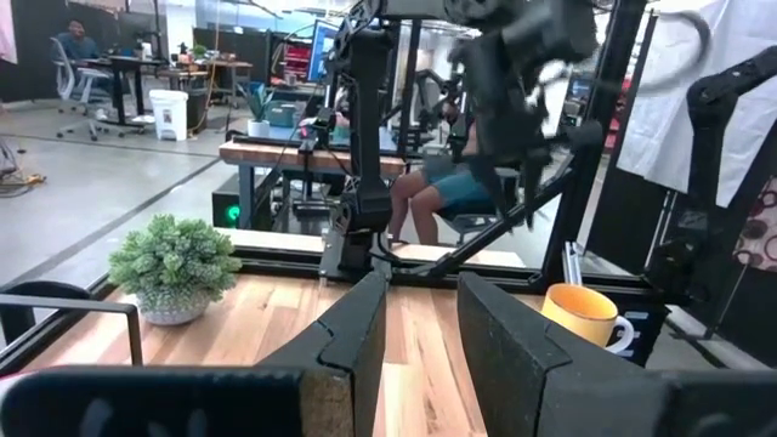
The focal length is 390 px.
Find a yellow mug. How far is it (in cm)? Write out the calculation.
Pixel: (576, 305)
Edges: (546, 293), (633, 336)
Apparent size = √((633 − 546)² + (336 − 293)²) = 97 px
Physical size ≈ 13.4 cm
Distance = focal length × physical size ÷ apparent size = 390 × 13.4 ÷ 97 = 53.9 cm
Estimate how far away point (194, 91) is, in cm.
502.8
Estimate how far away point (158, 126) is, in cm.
508.6
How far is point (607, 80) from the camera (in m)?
0.606
